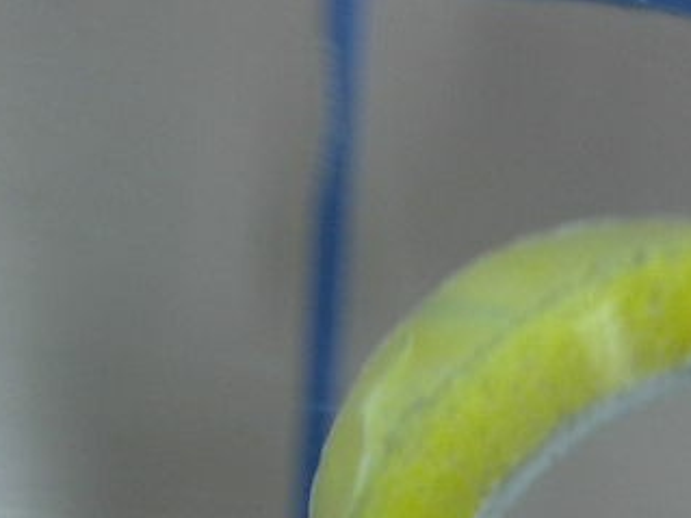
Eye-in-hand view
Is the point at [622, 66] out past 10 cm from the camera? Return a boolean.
true
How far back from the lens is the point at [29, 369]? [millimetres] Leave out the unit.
260
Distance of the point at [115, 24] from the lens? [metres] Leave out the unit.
0.249
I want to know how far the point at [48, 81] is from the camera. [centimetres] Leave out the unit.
24.9
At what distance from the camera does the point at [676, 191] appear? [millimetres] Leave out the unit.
272
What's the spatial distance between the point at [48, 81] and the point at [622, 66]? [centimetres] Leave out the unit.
14.4
